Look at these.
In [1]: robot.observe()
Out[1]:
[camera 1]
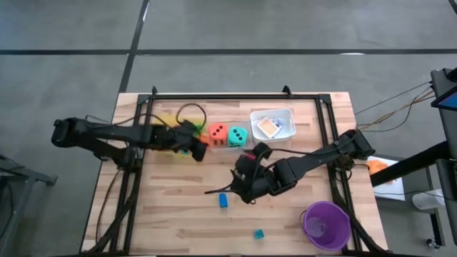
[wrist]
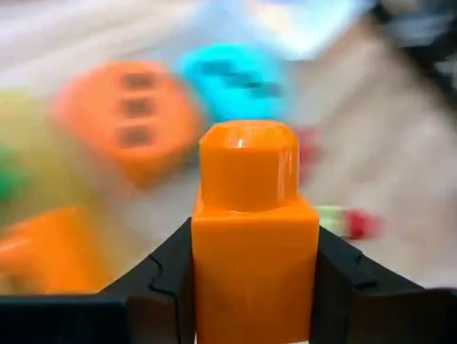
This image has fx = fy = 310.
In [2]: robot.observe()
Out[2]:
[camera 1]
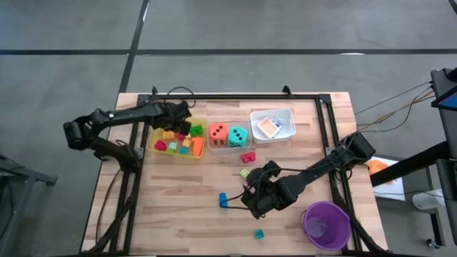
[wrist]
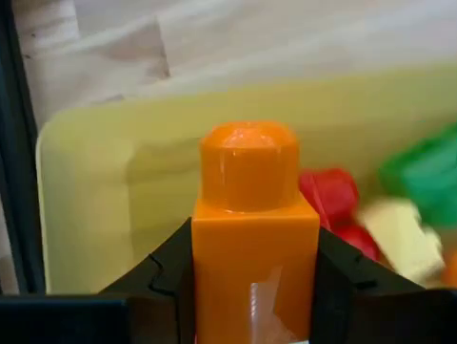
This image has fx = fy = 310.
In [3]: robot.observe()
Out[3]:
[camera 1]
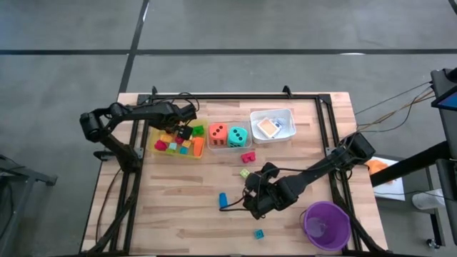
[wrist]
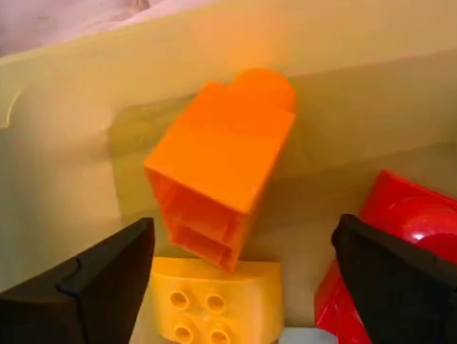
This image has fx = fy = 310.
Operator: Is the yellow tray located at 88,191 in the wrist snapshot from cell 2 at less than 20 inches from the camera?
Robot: yes
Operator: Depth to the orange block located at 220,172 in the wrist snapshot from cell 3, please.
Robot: about 3.4 inches
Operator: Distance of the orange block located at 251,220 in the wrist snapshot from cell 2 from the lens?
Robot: about 3.0 inches
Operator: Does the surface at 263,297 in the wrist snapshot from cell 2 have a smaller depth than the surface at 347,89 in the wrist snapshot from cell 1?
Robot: yes
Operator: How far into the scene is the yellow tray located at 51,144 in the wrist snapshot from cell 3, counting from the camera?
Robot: about 6.3 inches
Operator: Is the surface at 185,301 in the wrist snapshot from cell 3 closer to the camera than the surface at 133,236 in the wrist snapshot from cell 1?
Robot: yes
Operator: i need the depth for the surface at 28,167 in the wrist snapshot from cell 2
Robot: about 7.7 inches
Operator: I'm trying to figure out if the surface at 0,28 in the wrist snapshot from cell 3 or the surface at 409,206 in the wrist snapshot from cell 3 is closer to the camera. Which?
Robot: the surface at 409,206 in the wrist snapshot from cell 3
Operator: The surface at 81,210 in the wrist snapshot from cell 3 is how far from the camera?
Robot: about 6.5 inches
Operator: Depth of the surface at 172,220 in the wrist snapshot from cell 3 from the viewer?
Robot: about 4.0 inches
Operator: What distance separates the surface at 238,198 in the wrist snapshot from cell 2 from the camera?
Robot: about 3.1 inches
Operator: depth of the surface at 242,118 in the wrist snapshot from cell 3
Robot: about 3.7 inches
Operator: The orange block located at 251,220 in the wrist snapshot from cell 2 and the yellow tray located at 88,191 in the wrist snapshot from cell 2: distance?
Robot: about 6.4 inches
